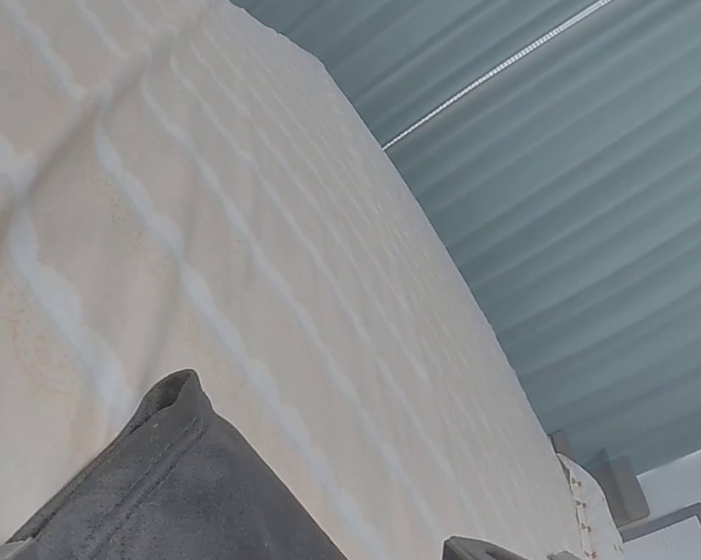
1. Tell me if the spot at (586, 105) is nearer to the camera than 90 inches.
yes
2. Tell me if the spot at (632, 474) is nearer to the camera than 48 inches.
no
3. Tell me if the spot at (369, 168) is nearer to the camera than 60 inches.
yes
